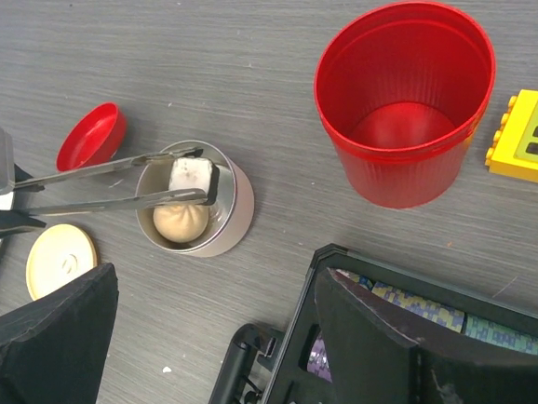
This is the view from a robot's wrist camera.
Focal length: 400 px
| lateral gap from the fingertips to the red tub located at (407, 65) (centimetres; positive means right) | 15.2 |
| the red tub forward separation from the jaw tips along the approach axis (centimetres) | 22.4 |
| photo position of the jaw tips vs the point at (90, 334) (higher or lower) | higher |
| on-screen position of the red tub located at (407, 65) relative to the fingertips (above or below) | above |
